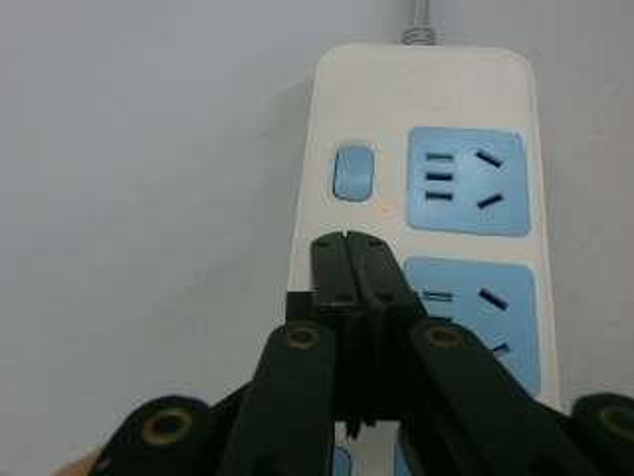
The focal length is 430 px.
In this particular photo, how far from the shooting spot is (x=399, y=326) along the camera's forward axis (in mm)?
76

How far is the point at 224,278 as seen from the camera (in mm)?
150

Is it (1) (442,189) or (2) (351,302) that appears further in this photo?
(1) (442,189)

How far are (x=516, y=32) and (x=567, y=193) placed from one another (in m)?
0.074

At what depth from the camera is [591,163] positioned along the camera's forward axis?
15.6 centimetres

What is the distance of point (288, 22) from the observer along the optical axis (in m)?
0.188

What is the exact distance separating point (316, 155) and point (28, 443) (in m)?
0.130

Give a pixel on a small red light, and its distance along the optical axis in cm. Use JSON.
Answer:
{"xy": [385, 211], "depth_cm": 12.4}

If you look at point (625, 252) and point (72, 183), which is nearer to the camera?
point (625, 252)

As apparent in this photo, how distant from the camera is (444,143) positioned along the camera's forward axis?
13.0cm

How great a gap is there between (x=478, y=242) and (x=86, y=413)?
133 mm

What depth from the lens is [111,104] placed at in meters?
0.180

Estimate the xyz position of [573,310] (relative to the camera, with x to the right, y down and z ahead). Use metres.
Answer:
(0.083, 0.023, 0.139)

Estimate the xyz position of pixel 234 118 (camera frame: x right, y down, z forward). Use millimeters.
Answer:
(-33, -48, 173)

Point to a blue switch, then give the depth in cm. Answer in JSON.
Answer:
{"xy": [351, 173], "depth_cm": 12.9}

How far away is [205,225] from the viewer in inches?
6.21

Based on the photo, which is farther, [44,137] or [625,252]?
[44,137]

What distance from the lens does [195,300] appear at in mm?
148

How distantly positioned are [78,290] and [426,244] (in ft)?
0.400
